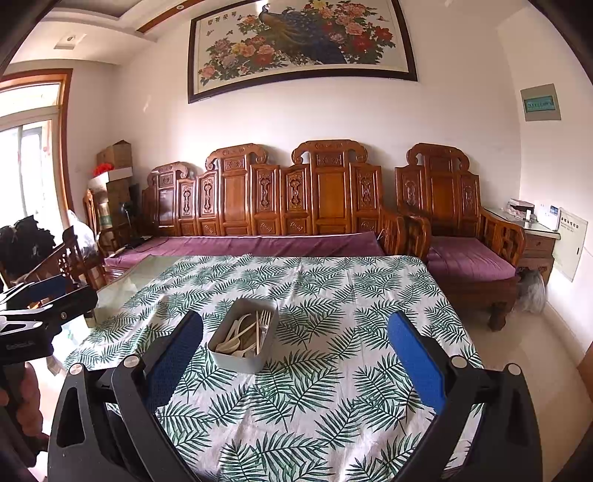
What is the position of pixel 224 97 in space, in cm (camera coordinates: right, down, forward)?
(-55.3, -120.1, 144.0)

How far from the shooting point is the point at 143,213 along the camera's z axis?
6.037 ft

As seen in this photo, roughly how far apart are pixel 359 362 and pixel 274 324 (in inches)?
8.71

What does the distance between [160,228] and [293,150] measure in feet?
4.435

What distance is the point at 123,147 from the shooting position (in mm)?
1633

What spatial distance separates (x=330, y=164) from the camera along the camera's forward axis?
1463 millimetres

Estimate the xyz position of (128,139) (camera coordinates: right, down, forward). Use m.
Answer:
(-1.734, -1.155, 1.701)

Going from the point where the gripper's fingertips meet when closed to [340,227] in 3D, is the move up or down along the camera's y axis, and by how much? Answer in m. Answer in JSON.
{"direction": "up", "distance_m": 0.192}

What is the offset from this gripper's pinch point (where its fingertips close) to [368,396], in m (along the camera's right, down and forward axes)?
(0.137, 0.238, 0.220)

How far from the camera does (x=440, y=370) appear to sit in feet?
0.208

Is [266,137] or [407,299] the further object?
[266,137]

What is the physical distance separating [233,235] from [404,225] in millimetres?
1198

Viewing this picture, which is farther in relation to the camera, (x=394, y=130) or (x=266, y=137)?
(x=266, y=137)

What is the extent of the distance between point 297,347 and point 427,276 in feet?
1.771

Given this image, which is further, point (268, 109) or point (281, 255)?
point (268, 109)

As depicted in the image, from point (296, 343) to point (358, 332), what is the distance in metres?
0.154

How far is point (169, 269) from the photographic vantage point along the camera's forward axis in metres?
0.916

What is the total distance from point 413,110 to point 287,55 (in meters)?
1.003

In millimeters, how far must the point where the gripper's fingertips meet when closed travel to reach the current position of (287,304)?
542

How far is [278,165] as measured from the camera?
1.572 m

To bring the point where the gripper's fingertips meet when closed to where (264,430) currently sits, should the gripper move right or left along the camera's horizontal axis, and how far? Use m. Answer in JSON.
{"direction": "left", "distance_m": 0.053}

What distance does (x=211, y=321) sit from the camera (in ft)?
1.942

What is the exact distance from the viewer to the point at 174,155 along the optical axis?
1.686 m

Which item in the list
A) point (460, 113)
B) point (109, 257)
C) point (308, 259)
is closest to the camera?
point (308, 259)

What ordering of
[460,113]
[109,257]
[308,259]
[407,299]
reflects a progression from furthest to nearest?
[109,257] > [460,113] > [308,259] > [407,299]

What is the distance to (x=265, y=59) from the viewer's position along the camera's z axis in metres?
1.262

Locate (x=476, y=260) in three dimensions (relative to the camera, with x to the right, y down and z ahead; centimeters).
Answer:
(97.7, 5.6, 94.7)
